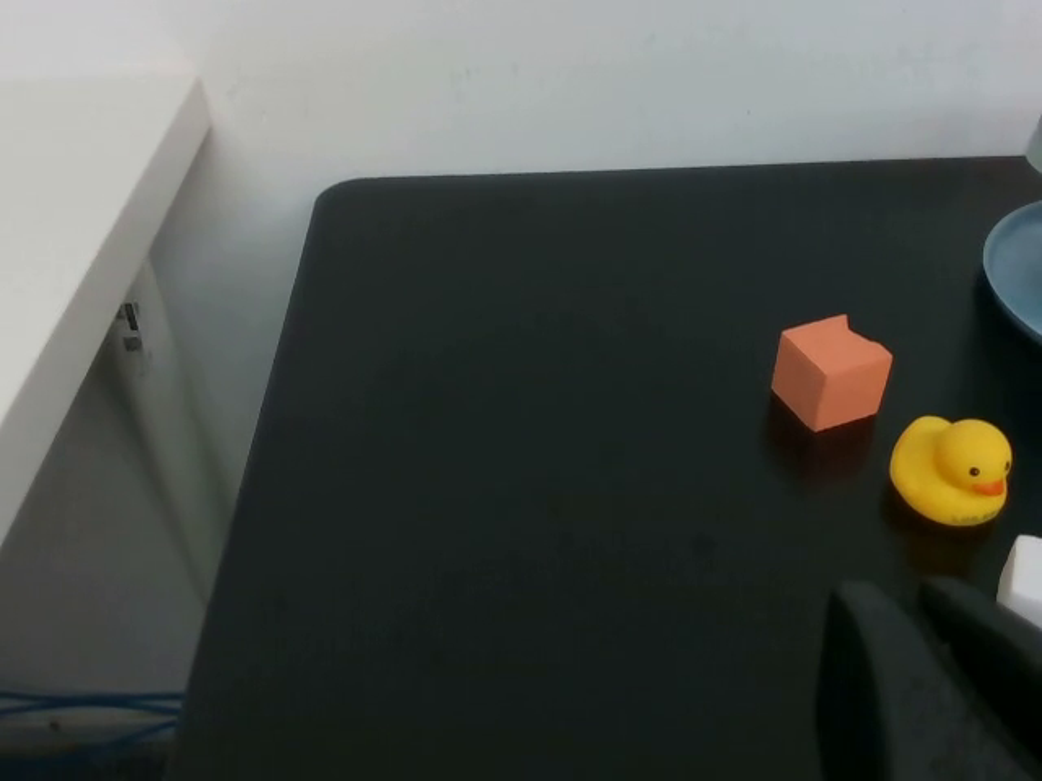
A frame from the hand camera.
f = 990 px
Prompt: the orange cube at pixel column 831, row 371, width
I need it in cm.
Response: around 6.1 cm

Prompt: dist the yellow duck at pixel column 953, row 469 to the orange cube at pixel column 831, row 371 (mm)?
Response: around 71 mm

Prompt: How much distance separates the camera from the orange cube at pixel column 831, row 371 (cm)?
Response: around 47.2 cm

